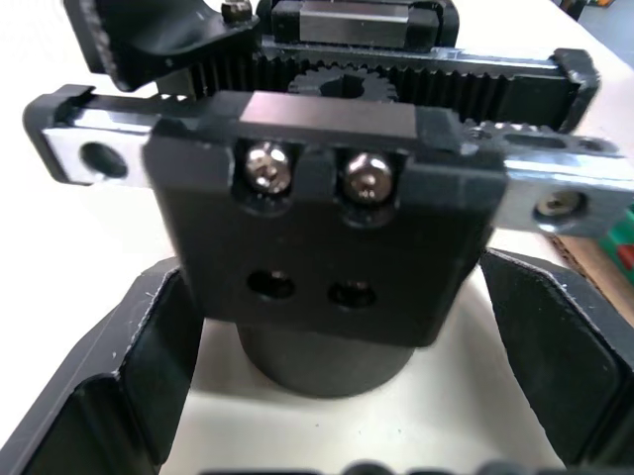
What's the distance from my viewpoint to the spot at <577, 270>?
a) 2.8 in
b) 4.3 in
b) 4.3 in

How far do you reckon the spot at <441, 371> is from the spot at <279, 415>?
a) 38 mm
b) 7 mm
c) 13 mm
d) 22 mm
a) 38 mm

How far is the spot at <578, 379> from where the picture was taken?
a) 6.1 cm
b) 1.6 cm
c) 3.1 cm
a) 6.1 cm

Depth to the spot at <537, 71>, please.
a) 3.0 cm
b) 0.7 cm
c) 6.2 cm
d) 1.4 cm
c) 6.2 cm

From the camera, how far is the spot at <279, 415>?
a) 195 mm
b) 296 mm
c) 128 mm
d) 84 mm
d) 84 mm

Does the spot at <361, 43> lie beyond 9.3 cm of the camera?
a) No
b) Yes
a) No

